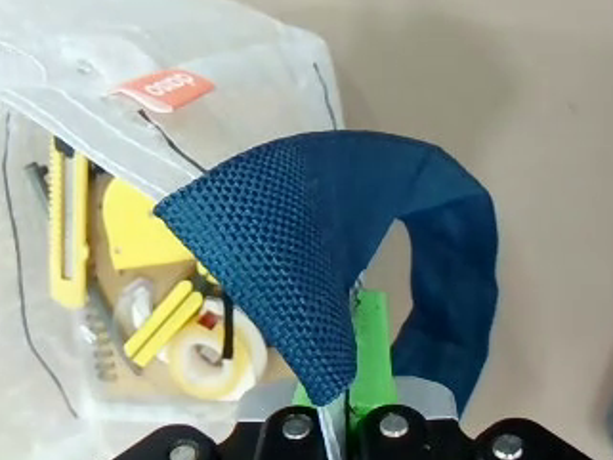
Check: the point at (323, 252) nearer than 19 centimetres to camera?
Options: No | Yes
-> Yes
